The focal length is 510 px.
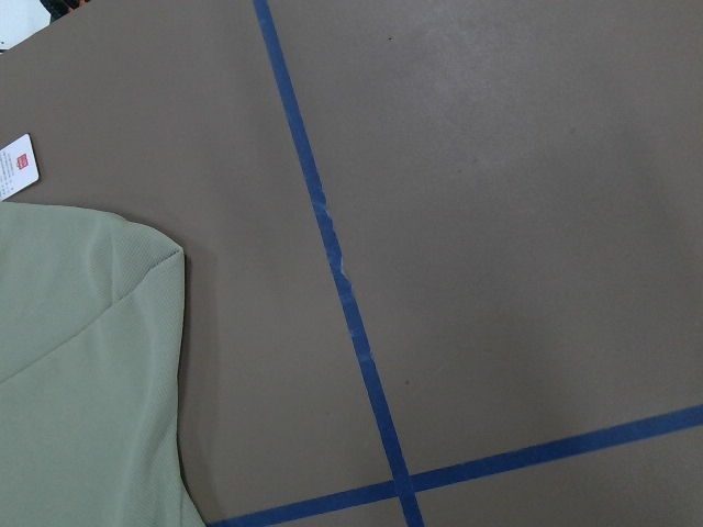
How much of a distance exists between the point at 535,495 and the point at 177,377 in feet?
0.773

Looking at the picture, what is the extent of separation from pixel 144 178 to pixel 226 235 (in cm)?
8.1

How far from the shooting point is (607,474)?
0.889ft

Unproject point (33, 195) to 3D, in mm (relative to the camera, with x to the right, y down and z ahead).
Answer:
(-249, -51, 395)

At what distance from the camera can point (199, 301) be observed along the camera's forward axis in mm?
347

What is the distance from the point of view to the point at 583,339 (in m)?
0.280

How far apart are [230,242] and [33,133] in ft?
0.652

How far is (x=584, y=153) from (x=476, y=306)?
10.6 centimetres

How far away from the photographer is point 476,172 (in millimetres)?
303

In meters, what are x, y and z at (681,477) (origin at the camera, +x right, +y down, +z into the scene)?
(0.170, 0.112, 0.261)

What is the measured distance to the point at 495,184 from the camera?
29.9 cm

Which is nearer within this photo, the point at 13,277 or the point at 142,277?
the point at 142,277

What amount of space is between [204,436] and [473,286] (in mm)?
202

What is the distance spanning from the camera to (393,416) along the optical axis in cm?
30.5

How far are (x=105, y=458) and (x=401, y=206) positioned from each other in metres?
0.261

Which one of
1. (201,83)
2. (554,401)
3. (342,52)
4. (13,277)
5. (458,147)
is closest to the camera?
(554,401)

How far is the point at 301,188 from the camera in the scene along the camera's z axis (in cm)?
33.3

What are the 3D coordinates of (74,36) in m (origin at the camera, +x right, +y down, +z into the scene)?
(-0.218, -0.176, 0.396)

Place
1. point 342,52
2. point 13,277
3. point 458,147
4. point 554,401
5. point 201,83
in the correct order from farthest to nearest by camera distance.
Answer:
point 13,277 > point 201,83 > point 342,52 > point 458,147 > point 554,401

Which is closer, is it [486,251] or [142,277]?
[486,251]

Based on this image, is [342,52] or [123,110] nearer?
[342,52]

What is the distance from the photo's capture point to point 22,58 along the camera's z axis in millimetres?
409

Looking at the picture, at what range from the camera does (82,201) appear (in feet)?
1.251
